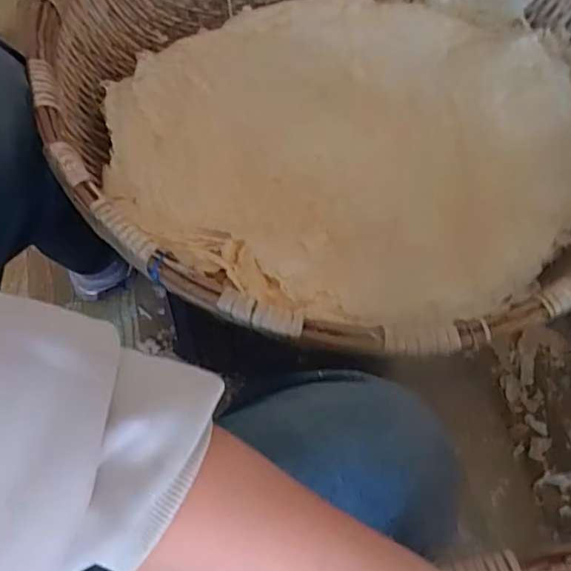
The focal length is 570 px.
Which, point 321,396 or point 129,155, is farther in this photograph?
point 129,155

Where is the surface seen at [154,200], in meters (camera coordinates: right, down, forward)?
(-0.147, -0.095, 0.640)

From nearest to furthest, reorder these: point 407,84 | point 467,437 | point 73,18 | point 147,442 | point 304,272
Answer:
point 147,442 → point 304,272 → point 73,18 → point 407,84 → point 467,437

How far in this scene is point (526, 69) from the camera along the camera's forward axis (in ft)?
2.303

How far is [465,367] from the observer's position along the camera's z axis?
0.911 metres

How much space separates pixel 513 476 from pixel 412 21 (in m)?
0.656

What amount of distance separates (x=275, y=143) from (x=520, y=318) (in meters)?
0.348

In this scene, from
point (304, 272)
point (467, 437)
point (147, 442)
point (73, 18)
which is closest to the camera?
point (147, 442)

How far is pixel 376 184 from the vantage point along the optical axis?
688 mm

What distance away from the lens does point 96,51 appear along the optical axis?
745 millimetres

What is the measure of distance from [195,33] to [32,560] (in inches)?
30.48

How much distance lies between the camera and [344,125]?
0.713 metres

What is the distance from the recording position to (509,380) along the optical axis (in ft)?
2.986

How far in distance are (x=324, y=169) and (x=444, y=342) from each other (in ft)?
0.918

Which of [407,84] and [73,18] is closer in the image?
[73,18]

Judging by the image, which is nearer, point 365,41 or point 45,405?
point 45,405

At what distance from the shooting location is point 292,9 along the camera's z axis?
82.7 centimetres

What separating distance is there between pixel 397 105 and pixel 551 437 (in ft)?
1.786

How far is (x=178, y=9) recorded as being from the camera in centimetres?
84.0

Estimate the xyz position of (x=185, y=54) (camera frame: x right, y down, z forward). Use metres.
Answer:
(-0.137, -0.317, 0.789)

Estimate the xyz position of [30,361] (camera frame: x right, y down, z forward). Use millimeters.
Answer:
(-97, 29, 214)

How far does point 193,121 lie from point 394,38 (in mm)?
297

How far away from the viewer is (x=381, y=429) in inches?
15.25
